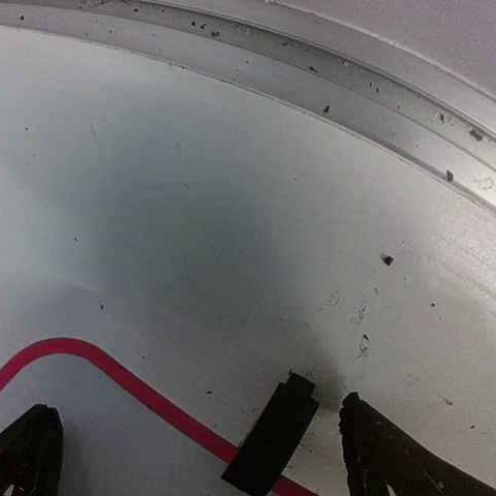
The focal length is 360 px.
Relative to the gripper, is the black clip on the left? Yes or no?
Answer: no
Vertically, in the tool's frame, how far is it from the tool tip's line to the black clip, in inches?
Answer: Seen from the wrist camera, the black clip sits off the gripper axis vertically, at 0.5 inches down.
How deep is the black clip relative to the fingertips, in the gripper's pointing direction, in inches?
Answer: In the pointing direction, the distance still to close between the jaws and the black clip is 0.2 inches.
